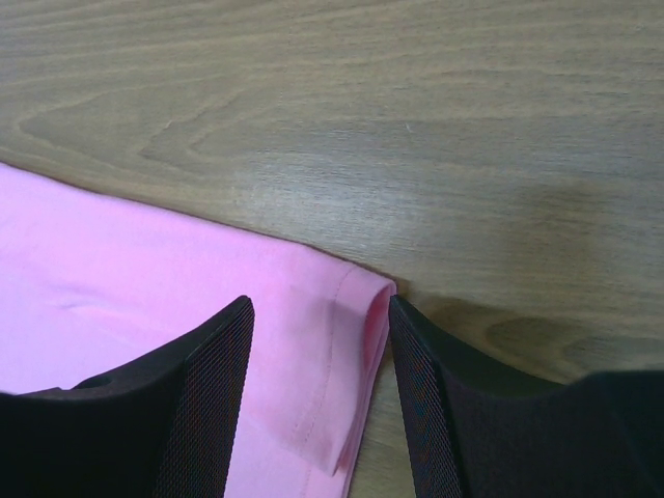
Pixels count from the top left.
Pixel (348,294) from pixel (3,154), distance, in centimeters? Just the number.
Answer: 30.0
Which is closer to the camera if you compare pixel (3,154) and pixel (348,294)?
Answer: pixel (348,294)
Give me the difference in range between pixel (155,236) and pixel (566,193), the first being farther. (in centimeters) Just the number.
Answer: 8.7
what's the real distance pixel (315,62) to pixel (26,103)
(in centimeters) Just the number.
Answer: 23.7
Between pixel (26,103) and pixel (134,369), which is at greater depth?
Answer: pixel (26,103)
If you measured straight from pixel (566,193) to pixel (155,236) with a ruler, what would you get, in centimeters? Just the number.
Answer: 20.1
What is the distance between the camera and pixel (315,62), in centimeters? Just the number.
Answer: 18.4
